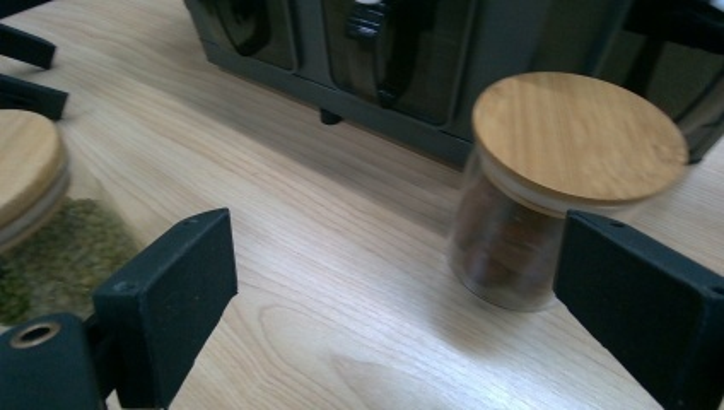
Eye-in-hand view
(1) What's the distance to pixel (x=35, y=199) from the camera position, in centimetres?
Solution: Around 9.1 centimetres.
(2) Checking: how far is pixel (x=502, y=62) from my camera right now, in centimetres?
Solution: Around 13.7 centimetres.
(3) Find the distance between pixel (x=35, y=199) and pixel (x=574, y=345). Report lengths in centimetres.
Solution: Around 17.9 centimetres.
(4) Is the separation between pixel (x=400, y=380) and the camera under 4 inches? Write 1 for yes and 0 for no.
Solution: 0
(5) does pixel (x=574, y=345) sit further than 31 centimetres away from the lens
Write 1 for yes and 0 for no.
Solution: 0
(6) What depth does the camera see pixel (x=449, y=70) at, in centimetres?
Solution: Around 15.0 centimetres.
